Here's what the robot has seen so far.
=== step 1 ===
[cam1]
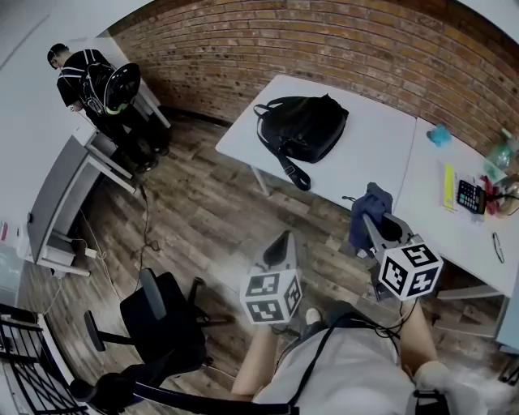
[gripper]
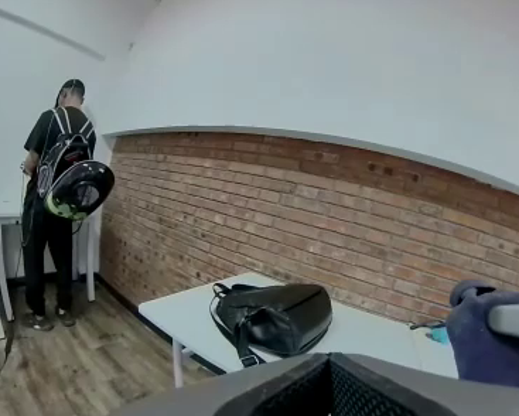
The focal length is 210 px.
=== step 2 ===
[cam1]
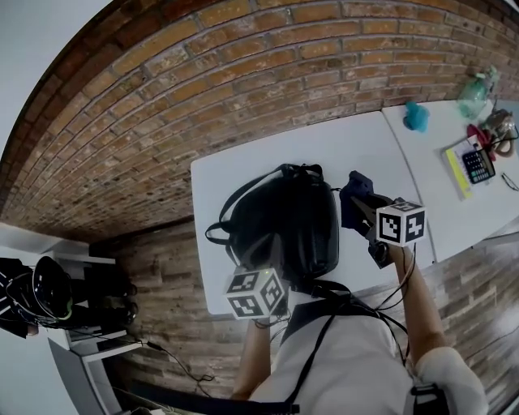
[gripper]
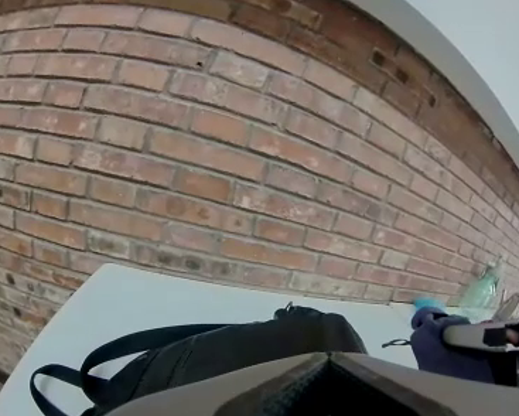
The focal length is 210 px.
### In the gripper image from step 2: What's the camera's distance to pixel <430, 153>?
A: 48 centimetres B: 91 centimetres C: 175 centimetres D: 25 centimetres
A

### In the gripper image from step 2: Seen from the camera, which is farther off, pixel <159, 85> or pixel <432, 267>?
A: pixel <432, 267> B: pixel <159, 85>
A

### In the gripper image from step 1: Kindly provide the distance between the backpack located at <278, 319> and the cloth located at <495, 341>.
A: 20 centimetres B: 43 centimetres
B

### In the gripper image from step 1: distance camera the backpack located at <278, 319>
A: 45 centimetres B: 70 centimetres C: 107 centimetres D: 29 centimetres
A

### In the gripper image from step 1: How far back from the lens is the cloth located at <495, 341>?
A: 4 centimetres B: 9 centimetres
B

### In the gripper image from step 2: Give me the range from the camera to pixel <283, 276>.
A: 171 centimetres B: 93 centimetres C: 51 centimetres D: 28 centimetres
C

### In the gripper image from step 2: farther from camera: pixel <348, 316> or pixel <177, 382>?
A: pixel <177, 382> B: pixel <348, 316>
B

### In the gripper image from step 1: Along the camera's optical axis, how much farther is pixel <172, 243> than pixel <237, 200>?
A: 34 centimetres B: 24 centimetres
B

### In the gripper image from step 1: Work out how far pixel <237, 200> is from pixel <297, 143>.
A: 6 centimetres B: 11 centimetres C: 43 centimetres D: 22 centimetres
C

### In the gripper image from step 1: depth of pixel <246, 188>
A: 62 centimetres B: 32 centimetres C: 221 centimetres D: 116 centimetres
D

